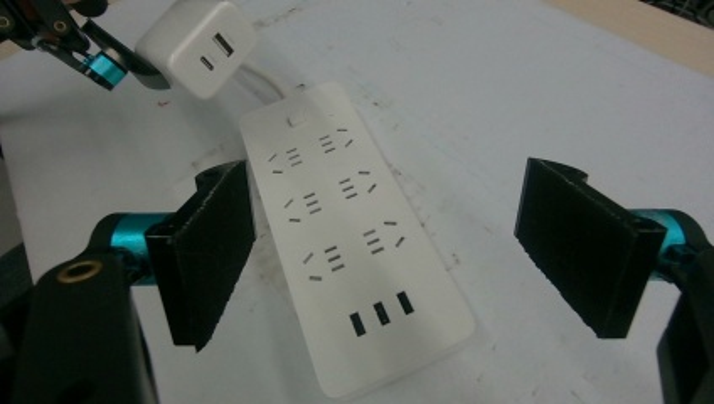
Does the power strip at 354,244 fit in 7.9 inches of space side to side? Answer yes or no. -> yes
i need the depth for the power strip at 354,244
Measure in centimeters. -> 21.9 centimeters
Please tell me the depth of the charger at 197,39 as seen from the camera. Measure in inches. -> 7.0 inches
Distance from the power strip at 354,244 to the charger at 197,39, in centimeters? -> 13.7 centimeters
